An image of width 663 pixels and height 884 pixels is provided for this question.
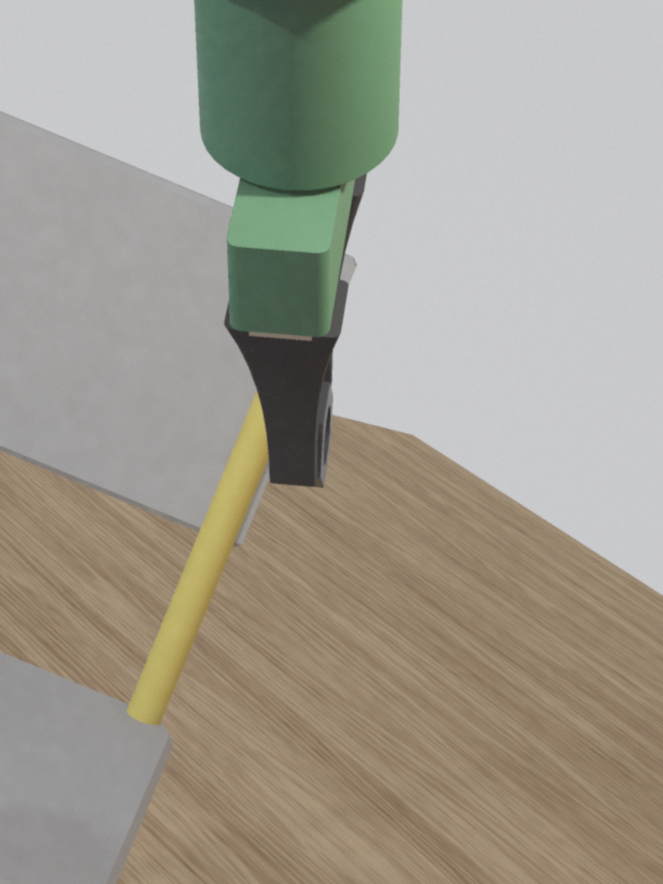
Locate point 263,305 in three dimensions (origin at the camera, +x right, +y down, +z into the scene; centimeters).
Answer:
(-1.9, -3.9, 66.8)

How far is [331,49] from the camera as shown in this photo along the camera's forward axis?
2.072ft

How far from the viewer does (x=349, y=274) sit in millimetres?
1748

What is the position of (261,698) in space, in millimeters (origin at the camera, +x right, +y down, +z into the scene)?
(-107, 390, 3566)

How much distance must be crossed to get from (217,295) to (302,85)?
3.677 feet

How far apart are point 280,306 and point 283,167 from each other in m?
0.039

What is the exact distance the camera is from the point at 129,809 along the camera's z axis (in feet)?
5.317

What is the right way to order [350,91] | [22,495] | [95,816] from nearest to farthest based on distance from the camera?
1. [350,91]
2. [95,816]
3. [22,495]

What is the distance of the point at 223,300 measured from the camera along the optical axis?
5.765 ft

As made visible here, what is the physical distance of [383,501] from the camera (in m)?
5.329

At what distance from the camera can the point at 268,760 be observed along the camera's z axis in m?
3.305

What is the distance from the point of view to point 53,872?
146.9 centimetres

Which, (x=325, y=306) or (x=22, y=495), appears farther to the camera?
(x=22, y=495)

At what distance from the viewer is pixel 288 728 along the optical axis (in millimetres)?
3483

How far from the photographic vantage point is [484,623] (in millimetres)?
4597

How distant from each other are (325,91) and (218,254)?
1.114 metres

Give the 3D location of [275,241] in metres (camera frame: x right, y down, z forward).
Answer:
(-0.015, -0.056, 0.654)

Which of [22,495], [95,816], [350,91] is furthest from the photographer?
[22,495]

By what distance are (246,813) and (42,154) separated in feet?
4.927

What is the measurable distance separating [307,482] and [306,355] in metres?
0.073

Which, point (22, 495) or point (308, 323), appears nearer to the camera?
point (308, 323)

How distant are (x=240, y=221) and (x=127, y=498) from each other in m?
1.140
